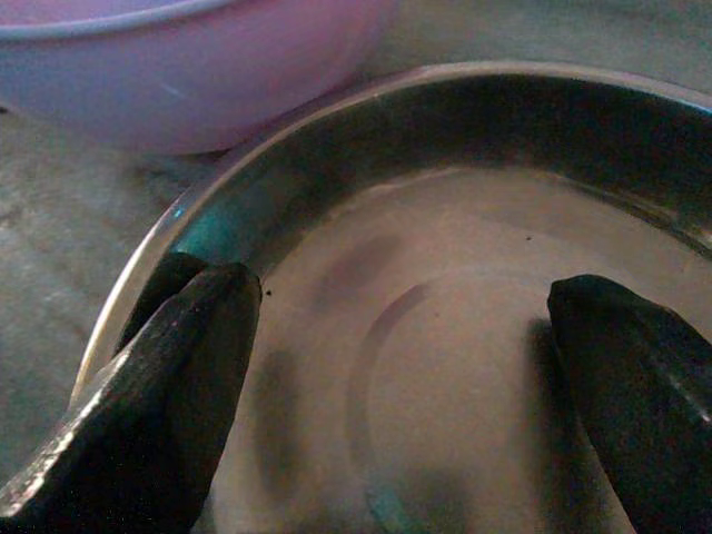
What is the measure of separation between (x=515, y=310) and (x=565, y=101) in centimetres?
5.2

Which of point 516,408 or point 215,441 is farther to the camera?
point 516,408

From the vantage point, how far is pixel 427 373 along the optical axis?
102 mm

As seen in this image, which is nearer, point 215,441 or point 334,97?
point 215,441

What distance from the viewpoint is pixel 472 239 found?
119 millimetres

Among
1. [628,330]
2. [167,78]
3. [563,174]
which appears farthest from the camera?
[563,174]

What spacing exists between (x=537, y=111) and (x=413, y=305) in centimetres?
5.7

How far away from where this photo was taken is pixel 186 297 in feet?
0.257

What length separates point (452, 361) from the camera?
10.3cm

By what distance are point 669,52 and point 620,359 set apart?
0.141 m

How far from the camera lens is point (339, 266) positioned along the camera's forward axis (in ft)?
0.388

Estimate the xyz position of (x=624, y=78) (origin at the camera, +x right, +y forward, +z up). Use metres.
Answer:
(0.062, 0.103, 0.043)

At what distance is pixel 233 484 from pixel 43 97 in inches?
3.66

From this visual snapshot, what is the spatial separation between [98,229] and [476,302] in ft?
0.374

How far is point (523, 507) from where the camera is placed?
0.087 meters

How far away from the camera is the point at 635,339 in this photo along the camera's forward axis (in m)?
0.068

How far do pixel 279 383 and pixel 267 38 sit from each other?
0.252 ft

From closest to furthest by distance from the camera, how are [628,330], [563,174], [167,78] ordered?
[628,330], [167,78], [563,174]

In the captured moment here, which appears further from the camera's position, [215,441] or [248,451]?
[248,451]

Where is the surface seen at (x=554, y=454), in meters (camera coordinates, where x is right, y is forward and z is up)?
(0.041, 0.091, -0.039)

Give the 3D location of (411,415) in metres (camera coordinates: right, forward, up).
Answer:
(0.012, 0.098, -0.033)

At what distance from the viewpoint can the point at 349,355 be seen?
0.107m

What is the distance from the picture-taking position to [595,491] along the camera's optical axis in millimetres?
87
